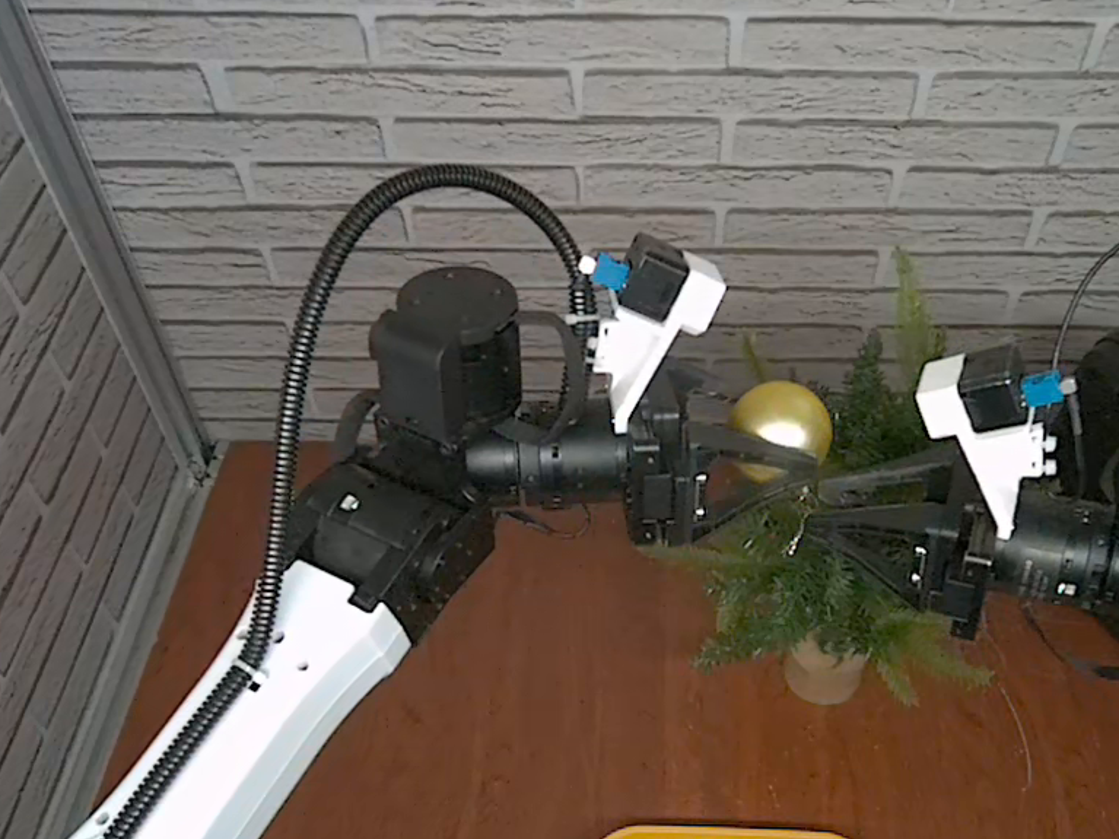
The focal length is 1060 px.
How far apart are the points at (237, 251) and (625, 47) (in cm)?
44.7
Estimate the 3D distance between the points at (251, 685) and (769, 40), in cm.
72.4
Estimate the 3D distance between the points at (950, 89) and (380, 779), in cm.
80.6
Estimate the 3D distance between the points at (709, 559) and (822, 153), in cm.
40.7
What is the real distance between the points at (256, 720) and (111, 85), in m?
0.748
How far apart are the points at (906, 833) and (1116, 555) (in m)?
0.476
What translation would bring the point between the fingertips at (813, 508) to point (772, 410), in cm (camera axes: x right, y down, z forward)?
-2.6, -5.2, -2.3
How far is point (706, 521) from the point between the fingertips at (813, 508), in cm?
8.0
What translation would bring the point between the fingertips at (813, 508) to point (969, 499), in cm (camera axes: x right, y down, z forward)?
7.3, -0.2, -5.3
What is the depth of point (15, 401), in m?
0.920
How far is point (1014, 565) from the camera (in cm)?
54.4
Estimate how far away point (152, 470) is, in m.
1.197
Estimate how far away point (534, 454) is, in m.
0.543
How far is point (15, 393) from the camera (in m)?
0.920
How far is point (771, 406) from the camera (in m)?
0.577
